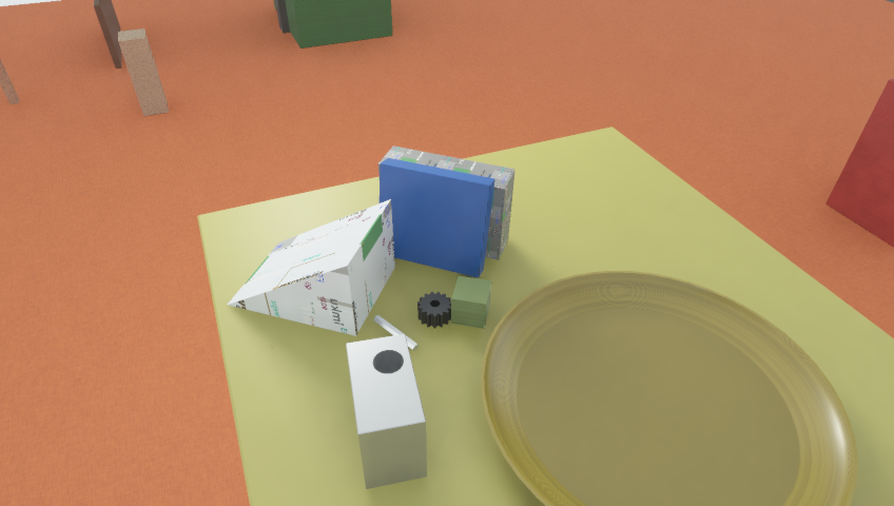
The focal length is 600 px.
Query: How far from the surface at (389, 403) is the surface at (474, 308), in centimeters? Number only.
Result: 15.0
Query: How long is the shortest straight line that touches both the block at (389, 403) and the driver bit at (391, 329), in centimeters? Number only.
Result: 4.0
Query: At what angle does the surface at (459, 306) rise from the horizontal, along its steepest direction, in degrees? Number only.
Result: 89
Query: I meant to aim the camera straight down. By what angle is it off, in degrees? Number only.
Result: 50
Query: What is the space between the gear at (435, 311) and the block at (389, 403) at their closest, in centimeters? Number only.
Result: 7.0
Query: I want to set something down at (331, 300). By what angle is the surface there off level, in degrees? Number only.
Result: 90
